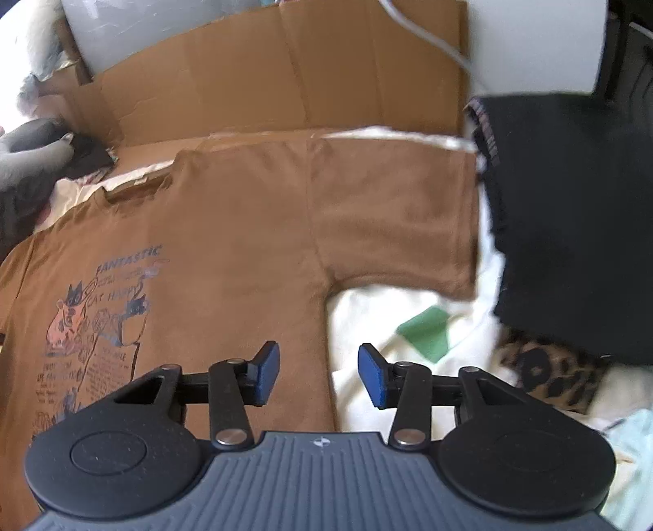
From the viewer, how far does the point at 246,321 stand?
0.247 metres

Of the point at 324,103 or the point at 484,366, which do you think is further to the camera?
the point at 324,103

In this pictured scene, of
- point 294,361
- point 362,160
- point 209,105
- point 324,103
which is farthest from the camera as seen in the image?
point 209,105

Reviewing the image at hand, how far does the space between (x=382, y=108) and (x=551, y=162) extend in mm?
275

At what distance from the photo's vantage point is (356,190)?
0.305 m

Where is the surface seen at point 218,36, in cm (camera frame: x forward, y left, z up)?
(33.6, 16.2, 37.0)

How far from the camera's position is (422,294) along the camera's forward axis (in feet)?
0.768

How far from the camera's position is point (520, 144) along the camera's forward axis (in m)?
0.175

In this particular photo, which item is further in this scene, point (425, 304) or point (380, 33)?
point (380, 33)

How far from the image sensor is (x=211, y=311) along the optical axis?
0.844 feet

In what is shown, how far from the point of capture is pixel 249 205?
32.5 centimetres

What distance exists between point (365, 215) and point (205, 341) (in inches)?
7.29

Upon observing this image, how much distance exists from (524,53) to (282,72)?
337mm

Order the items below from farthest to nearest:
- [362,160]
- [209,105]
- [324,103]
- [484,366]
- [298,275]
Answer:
[209,105]
[324,103]
[362,160]
[298,275]
[484,366]

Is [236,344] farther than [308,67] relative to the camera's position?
No

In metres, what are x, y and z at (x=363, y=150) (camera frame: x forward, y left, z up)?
(0.331, -0.046, 0.148)

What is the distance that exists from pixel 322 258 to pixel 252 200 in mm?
124

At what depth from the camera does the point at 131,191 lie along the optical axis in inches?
15.59

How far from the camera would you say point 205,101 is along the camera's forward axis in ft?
1.478

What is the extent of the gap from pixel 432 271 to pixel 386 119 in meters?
0.266

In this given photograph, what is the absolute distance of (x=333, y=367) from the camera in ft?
0.718

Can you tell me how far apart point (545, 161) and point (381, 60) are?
0.847ft

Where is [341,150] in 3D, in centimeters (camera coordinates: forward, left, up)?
(33.8, -2.1, 15.0)
